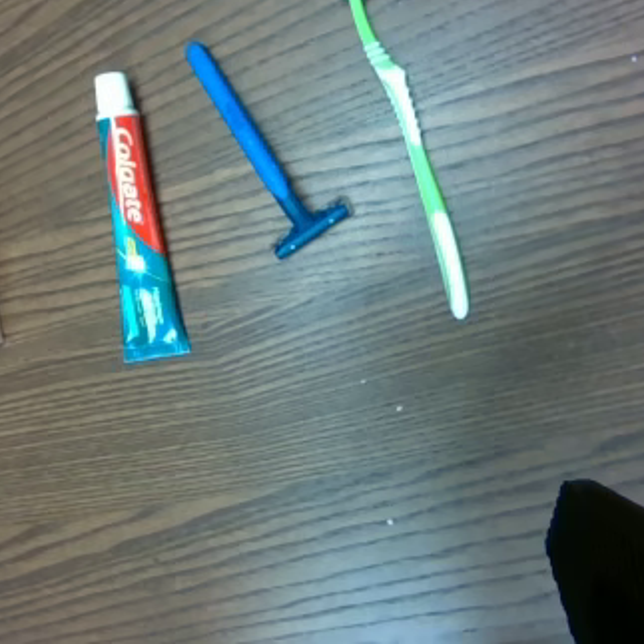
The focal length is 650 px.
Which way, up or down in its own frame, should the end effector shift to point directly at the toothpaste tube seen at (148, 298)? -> It's down in the gripper's frame.
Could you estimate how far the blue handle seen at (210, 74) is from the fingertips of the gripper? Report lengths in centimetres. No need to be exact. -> Distance is 26 centimetres.
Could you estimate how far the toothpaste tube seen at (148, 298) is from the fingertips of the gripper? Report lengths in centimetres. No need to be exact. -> Distance is 24 centimetres.
